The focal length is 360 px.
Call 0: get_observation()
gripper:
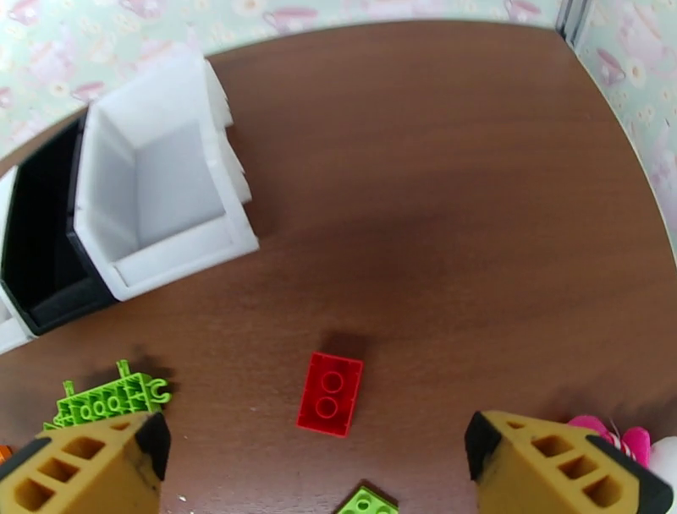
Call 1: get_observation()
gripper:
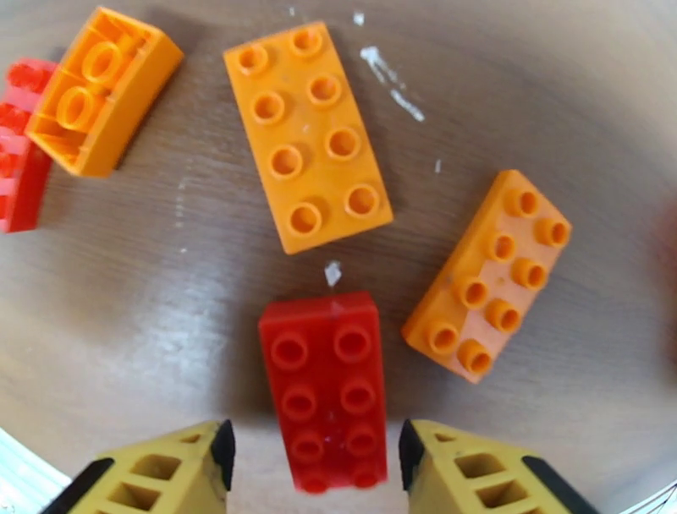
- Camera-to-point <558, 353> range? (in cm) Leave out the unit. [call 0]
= 20.2
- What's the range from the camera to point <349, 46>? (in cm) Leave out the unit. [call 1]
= 9.5
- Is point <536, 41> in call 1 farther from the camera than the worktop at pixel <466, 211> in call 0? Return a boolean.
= False
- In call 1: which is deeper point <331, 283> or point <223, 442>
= point <331, 283>
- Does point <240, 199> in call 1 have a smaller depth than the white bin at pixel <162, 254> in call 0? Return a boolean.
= True
